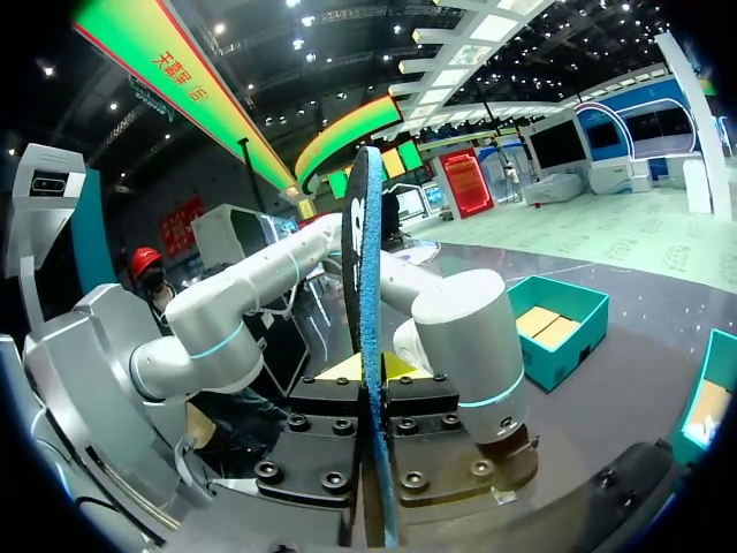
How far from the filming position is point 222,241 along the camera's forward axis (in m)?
4.39

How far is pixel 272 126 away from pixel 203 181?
3.10m

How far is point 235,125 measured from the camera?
531.5cm

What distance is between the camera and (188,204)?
242.85 inches

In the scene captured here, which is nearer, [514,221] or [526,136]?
[514,221]

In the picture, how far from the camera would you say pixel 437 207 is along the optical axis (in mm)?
8931

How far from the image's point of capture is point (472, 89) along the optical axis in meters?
7.25

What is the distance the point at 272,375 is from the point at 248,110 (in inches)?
309.89

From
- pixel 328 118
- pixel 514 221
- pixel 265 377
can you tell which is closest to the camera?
pixel 265 377

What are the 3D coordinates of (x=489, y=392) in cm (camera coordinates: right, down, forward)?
(10.8, 11.7, 18.5)

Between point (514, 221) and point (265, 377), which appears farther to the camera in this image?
point (514, 221)

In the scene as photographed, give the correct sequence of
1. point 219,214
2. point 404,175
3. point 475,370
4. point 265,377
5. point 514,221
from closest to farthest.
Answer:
point 475,370 < point 265,377 < point 219,214 < point 514,221 < point 404,175

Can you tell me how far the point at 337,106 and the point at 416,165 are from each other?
362.2 centimetres

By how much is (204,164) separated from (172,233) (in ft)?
8.49

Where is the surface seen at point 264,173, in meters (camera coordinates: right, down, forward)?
(-3.837, -3.235, 7.530)

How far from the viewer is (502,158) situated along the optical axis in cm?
766.1

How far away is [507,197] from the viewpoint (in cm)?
785.4

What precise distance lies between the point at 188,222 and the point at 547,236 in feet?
31.37

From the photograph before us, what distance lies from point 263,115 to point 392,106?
4338 millimetres

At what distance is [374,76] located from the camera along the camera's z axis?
20.574ft

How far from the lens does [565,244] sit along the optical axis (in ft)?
9.38

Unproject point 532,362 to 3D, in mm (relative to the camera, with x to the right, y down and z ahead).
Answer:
(416, 253, 503)

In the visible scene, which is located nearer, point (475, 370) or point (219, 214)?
point (475, 370)
